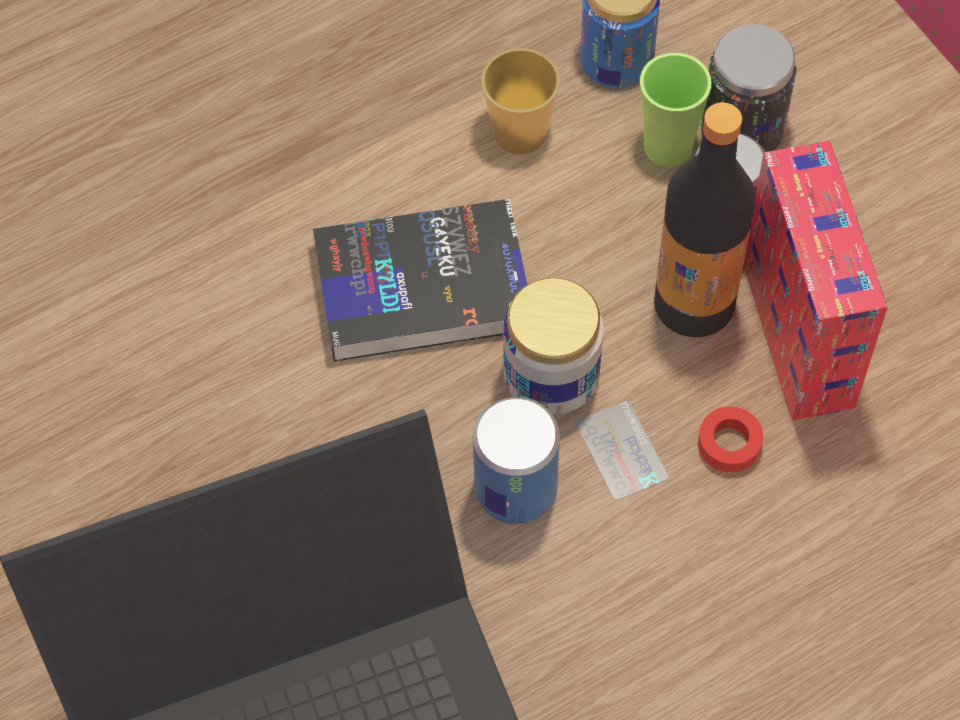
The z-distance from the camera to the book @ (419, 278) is 1.96 m.
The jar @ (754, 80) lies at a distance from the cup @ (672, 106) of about 0.11 m.
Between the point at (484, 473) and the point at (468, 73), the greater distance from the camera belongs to the point at (468, 73).
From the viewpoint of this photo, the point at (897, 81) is 2.09 m away.
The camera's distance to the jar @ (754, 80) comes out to 1.94 m.
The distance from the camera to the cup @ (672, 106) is 2.03 m.
